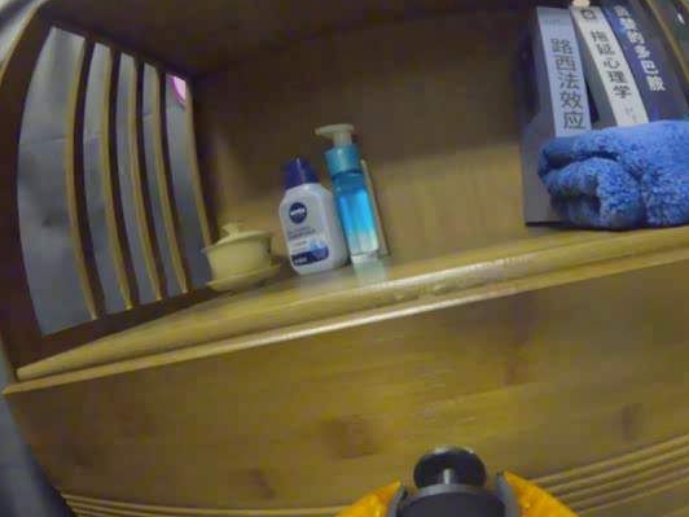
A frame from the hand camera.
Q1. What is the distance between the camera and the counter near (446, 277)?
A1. about 15.8 cm

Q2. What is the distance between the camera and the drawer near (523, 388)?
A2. about 14.2 cm

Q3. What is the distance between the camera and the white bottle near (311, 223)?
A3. about 45.4 cm

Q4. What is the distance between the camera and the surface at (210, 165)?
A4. about 57.7 cm

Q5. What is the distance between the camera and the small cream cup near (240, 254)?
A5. about 46.1 cm

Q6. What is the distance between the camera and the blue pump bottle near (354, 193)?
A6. about 46.5 cm

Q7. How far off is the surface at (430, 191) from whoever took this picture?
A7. about 51.6 cm

